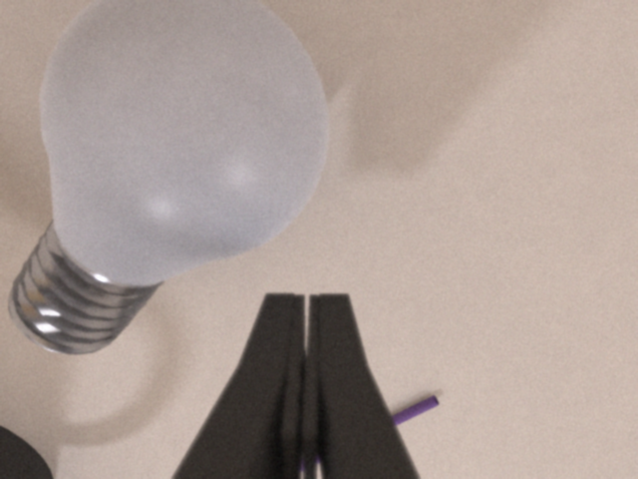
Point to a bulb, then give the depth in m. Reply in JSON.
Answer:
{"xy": [163, 157], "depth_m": 0.057}

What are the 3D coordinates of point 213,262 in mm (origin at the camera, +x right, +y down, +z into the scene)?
(-30, 7, 123)

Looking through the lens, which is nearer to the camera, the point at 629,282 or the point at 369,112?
the point at 369,112

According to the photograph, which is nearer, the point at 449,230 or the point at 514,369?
the point at 449,230

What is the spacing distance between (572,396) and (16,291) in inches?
6.45

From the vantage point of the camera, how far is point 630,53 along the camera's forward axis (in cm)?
9.4

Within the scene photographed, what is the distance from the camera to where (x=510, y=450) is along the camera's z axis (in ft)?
0.518

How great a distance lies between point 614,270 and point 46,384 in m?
0.184

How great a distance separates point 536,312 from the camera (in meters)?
0.128

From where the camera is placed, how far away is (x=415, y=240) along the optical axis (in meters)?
0.117

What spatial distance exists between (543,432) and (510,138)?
0.364 ft

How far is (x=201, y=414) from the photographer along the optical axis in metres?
0.153

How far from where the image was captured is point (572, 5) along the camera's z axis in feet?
0.294

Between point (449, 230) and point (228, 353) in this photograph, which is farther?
point (228, 353)

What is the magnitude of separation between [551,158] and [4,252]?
0.494 ft

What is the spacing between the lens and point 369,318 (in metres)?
0.131

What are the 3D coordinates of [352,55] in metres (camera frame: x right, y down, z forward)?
(0.007, -0.041, 0.095)

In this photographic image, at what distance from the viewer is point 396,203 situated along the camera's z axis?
11.2 cm
